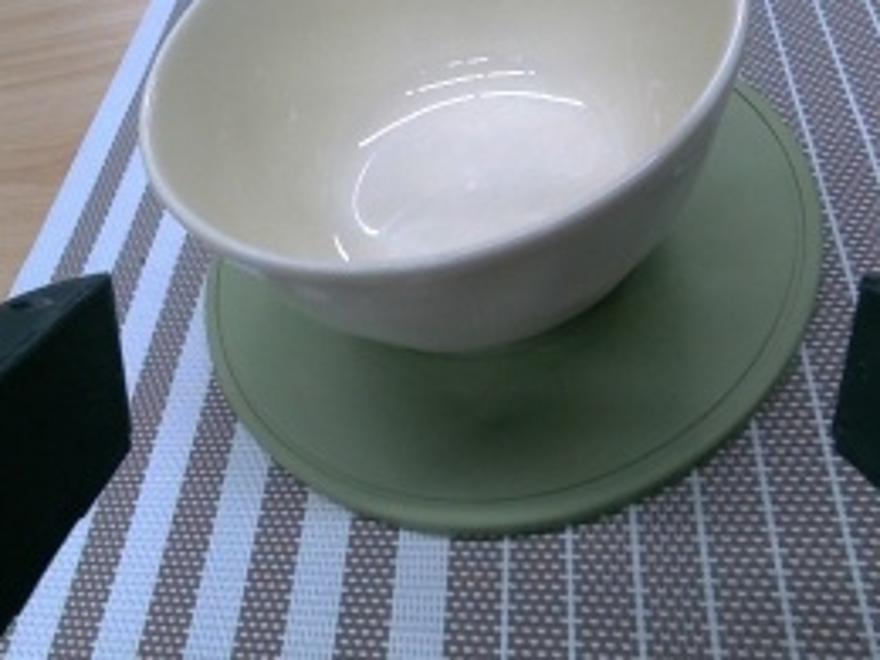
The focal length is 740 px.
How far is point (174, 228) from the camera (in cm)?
23.4
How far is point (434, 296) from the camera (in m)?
0.118
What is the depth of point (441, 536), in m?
0.156
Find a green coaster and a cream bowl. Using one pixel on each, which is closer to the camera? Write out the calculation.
Green coaster: at (702, 390), depth ≈ 15.5 cm
Cream bowl: at (448, 103), depth ≈ 20.1 cm
Compare the depths: 15.5 < 20.1
Answer: green coaster
